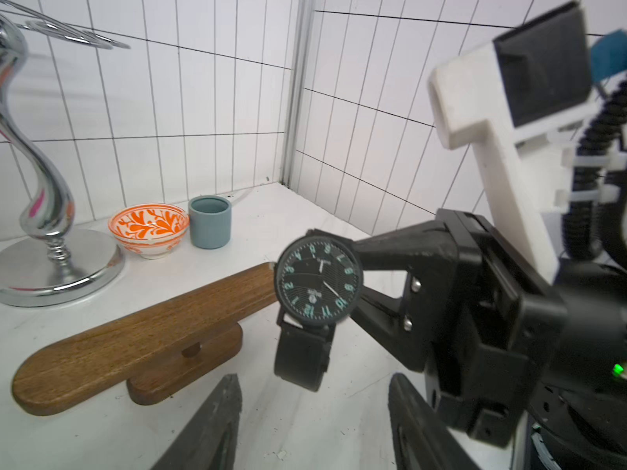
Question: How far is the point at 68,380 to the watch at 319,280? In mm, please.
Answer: 224 mm

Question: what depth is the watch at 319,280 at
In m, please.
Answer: 0.112 m

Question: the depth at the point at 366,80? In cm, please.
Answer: 64.1 cm

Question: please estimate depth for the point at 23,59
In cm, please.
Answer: 27.7 cm

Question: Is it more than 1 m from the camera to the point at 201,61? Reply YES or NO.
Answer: NO

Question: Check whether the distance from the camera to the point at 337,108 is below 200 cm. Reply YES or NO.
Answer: YES

